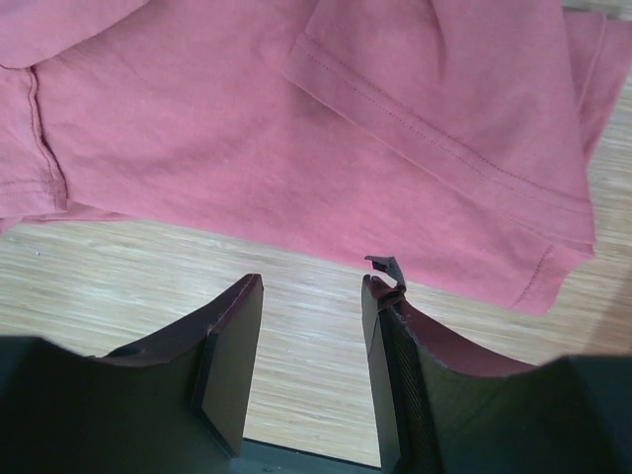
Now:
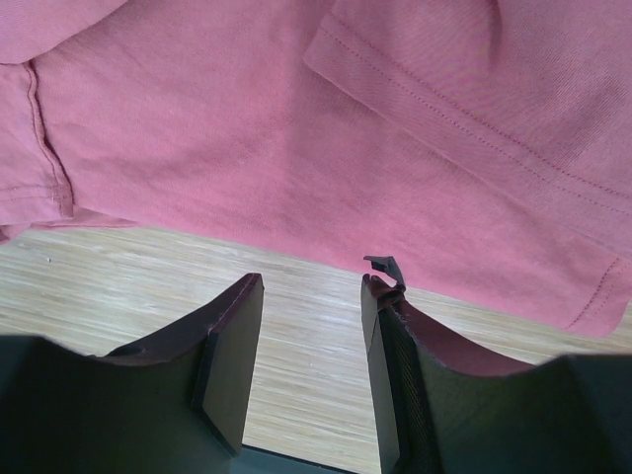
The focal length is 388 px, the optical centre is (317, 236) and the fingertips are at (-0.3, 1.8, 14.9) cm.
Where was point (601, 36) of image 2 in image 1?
[520, 58]
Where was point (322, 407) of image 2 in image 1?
[299, 392]
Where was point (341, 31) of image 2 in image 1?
[313, 48]
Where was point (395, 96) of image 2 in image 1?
[360, 104]
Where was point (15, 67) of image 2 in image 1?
[17, 71]
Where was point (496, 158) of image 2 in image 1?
[445, 157]
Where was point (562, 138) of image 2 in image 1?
[496, 141]
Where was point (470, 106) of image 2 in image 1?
[423, 113]
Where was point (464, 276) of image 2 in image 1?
[423, 263]
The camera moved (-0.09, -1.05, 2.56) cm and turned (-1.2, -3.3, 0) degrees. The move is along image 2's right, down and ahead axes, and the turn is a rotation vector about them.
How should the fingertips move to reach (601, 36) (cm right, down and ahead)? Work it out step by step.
Match in image 1: (520, 58)
Lens distortion: small
With the camera's turn undone = (520, 58) rotated by (1.2, 3.3, 0) degrees = (552, 42)
Disparity in x = 552 − 601 = -49 px
Pixels from centre = 552 − 317 = 235 px
Depth = (focal length × move right − pixels from centre × move ahead) ÷ disparity = (388 × (-0.09) − 235 × 2.56) ÷ (-49) = (-34.92 − 601.6) ÷ (-49) = -636.52 ÷ (-49) = 13.0 cm
Right of the camera = (x − centre x) × depth ÷ focal length = (601 − 317) × 13.0 ÷ 388 = 9.5 cm
Down from the camera = (y − centre y) × depth ÷ focal length = (36 − 236) × 13.0 ÷ 388 = -6.7 cm
From the fingertips = (right, down, depth) − fingertips = (9.5, -6.7, 13.0) − (-0.3, 1.8, 14.9) = (9.8, -8.5, -1.9) cm
Between the fingers? no
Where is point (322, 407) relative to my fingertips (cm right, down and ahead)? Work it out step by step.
Match in image 1: (299, 392)
Lens distortion: small
With the camera's turn undone = (299, 392) rotated by (1.2, 3.3, 0) degrees = (321, 382)
Disparity in y = 382 − 407 = -25 px
Pixels from centre = 382 − 236 = 146 px
Depth = (focal length × move down − pixels from centre × move ahead) ÷ disparity = (388 × (-1.05) − 146 × 2.56) ÷ (-25) = (-407.4 − 373.76) ÷ (-25) = -781.16 ÷ (-25) = 31.2 cm
Right of the camera = (x − centre x) × depth ÷ focal length = (322 − 317) × 31.2 ÷ 388 = 0.4 cm
Down from the camera = (y − centre y) × depth ÷ focal length = (407 − 236) × 31.2 ÷ 388 = 13.8 cm
From the fingertips = (right, down, depth) − fingertips = (0.4, 13.8, 31.2) − (-0.3, 1.8, 14.9) = (0.7, 12.0, 16.3) cm
Between the fingers? no
